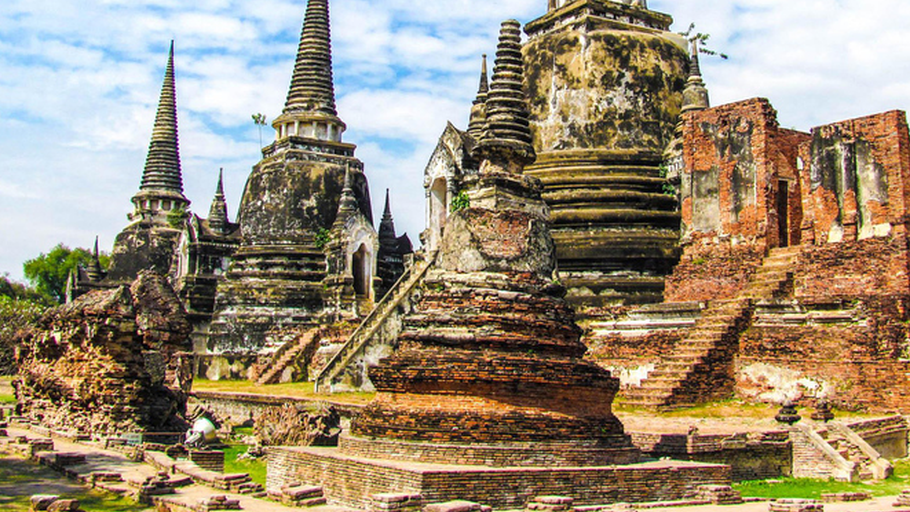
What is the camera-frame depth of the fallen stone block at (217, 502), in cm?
985.2
